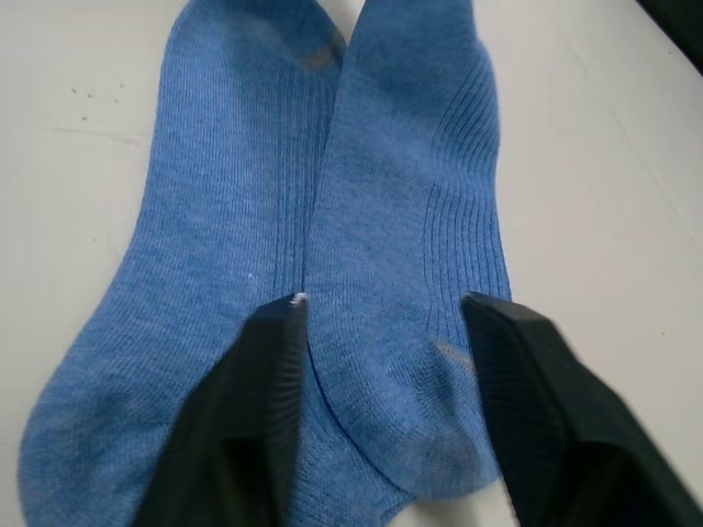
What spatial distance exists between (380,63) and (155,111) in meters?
0.081

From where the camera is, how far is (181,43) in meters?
0.157

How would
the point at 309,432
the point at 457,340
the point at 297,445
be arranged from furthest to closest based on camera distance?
the point at 457,340, the point at 309,432, the point at 297,445

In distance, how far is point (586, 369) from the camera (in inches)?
2.61

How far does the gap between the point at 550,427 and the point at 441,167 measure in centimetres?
11.0

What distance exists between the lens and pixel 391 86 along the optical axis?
157mm

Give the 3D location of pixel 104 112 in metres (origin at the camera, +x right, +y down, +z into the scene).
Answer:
(-0.080, -0.049, 0.137)

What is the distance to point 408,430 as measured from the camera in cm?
9.5

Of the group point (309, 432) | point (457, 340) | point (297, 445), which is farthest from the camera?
point (457, 340)

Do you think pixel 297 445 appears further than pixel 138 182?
No

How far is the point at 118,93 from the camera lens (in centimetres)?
14.2

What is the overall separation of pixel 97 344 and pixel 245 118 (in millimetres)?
89

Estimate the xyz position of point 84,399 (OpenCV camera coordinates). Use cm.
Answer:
(-5.0, 2.5, 7.9)

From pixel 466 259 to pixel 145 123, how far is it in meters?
0.115

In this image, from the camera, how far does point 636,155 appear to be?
0.886 feet

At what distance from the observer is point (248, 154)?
139 millimetres

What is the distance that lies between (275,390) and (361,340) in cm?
4.3

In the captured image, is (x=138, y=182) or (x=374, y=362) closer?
(x=374, y=362)

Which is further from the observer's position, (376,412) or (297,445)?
(376,412)

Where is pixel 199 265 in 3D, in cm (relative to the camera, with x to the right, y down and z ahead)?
(-4.1, 0.1, 11.4)

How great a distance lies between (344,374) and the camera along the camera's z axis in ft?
0.335

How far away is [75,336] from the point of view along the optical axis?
0.327 ft
